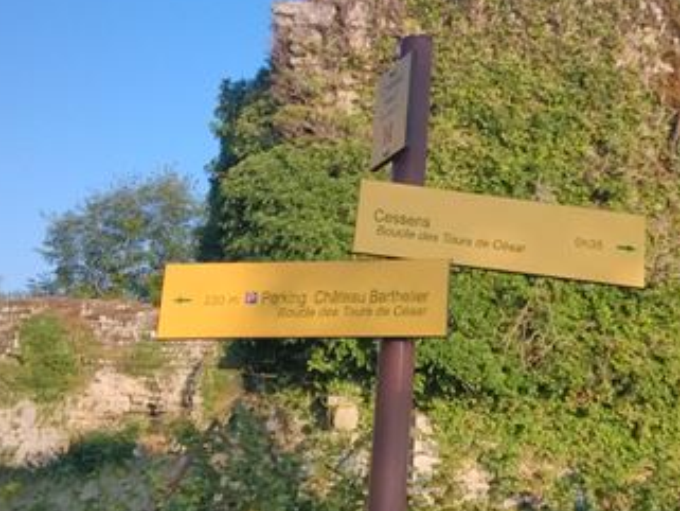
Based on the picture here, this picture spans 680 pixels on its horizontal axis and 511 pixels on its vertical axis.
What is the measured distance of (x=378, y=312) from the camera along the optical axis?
2.66m

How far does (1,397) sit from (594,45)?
879 cm

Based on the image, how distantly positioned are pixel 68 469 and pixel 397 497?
992 cm

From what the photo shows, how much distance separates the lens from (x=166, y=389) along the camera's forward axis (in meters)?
13.6

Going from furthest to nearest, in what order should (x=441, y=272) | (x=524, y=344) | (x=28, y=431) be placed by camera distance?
(x=28, y=431) → (x=524, y=344) → (x=441, y=272)

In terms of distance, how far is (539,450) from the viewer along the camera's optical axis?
24.7 ft

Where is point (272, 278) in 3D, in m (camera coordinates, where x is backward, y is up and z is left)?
(-2.76, -0.06, 0.17)

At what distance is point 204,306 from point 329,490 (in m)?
2.59

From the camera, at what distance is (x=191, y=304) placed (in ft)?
9.24

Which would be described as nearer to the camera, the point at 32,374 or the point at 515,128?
the point at 515,128

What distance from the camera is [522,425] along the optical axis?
7.56 meters

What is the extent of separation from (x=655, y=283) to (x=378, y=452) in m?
5.50

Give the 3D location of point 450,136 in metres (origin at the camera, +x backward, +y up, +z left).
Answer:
(-7.90, 0.87, -0.81)

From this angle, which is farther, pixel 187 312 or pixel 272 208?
pixel 272 208

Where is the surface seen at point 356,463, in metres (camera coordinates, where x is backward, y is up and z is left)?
(-6.24, -1.17, -0.10)

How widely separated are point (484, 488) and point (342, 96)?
3084mm

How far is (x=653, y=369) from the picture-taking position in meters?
7.51

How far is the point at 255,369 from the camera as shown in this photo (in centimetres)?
818

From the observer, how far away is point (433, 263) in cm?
266

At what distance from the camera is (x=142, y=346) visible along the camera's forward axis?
45.2 feet

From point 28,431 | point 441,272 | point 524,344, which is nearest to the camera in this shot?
point 441,272

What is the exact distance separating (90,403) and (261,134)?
621 cm

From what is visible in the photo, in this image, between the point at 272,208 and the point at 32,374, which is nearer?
the point at 272,208
